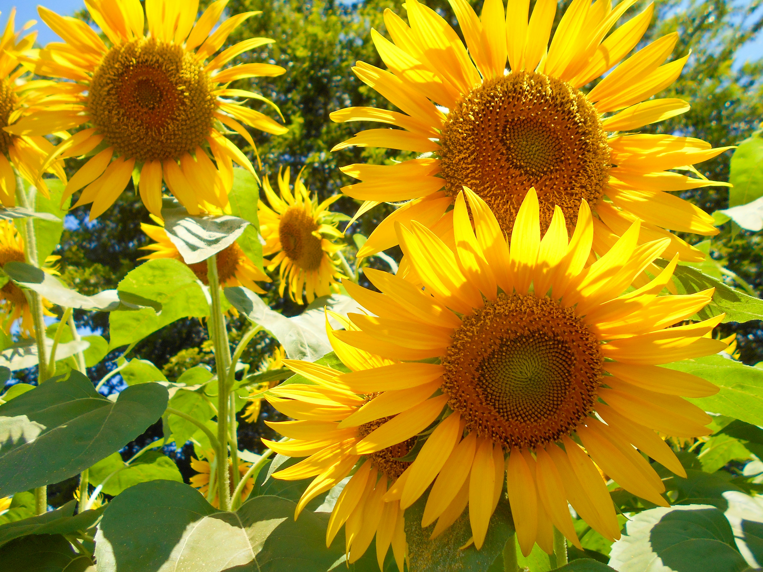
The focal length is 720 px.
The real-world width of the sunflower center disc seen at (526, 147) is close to 12.1 centimetres.
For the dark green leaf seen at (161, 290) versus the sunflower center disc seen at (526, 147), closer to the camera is the sunflower center disc.
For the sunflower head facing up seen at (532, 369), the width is 23.7 centimetres.
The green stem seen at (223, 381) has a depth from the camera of 69.1 centimetres.
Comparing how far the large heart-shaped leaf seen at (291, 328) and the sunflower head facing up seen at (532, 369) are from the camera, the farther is the large heart-shaped leaf.
